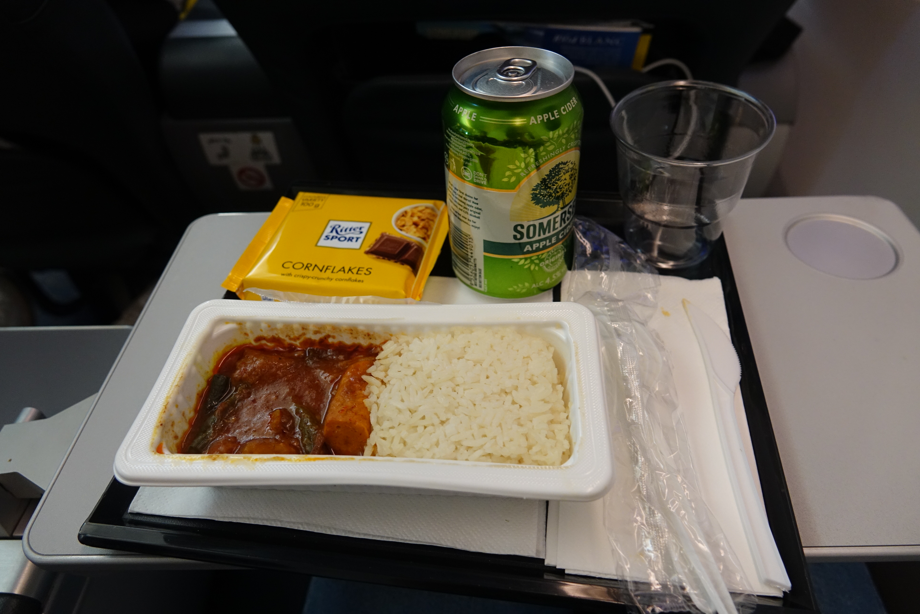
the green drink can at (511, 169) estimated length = 108 millimetres
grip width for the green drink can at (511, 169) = 57 millimetres
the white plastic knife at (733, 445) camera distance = 272 millimetres
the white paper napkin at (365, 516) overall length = 164 millimetres
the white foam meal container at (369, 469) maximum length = 182 millimetres
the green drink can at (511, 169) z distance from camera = 274 millimetres
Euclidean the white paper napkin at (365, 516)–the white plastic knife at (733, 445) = 155 millimetres
